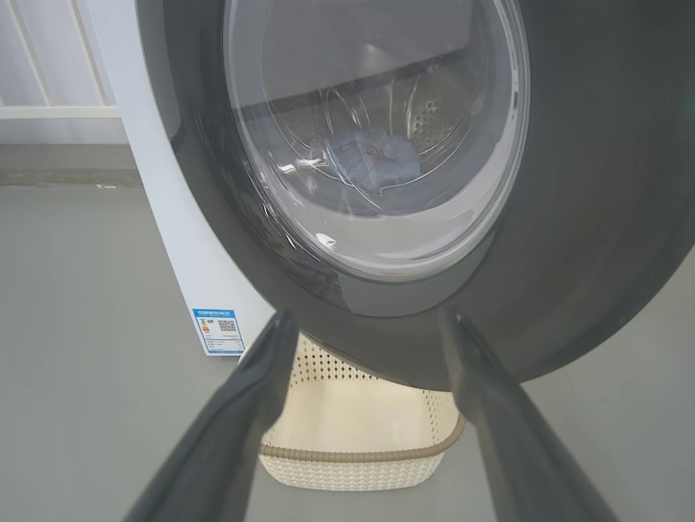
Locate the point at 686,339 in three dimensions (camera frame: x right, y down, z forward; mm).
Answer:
(708, 166, 660)

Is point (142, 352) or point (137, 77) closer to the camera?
point (137, 77)

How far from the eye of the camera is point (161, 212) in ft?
1.54

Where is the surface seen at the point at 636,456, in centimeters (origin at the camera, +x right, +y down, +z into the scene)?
(43.0, 29.3, 47.9)

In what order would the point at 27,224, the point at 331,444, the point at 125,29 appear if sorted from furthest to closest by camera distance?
the point at 27,224 > the point at 331,444 > the point at 125,29

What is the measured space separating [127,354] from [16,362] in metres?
0.19

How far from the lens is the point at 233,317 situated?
57.8cm

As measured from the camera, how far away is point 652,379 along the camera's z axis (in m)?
0.59

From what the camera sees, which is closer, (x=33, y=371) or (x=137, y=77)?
(x=137, y=77)

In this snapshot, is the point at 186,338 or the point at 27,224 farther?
the point at 27,224

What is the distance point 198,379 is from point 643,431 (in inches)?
28.80

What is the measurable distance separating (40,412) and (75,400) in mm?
49

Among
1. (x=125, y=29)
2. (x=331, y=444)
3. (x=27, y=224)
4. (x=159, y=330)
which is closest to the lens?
(x=125, y=29)

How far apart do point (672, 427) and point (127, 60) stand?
0.90 m

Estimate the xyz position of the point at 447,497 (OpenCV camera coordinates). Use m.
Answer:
(0.133, 0.314, 0.457)

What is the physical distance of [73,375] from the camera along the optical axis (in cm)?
63.2

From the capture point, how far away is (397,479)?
40.8cm

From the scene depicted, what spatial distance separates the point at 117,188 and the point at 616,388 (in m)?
1.45

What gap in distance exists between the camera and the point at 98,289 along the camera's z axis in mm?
814

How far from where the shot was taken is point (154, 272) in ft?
2.82

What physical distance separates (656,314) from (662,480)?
1.350ft

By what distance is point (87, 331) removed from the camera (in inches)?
28.06

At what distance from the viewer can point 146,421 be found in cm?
56.0
